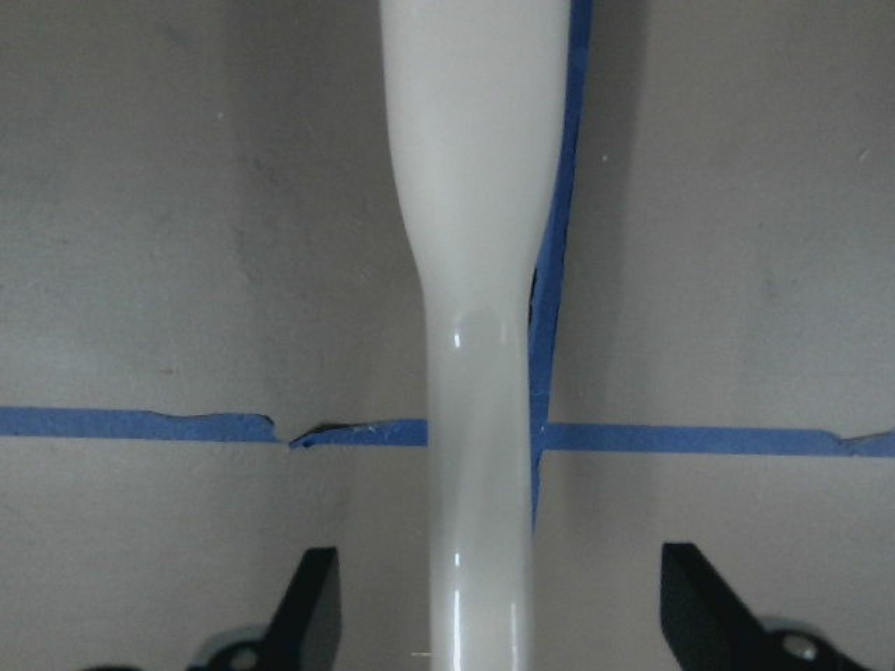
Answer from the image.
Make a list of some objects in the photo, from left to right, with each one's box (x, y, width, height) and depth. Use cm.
blue tape: [0, 407, 277, 36]; 20.2 cm
blue tape: [289, 419, 139, 28]; 21.2 cm
white plastic spoon: [380, 0, 189, 671]; 13.0 cm
blue tape: [529, 0, 64, 516]; 19.8 cm
blue tape: [545, 424, 350, 33]; 21.5 cm

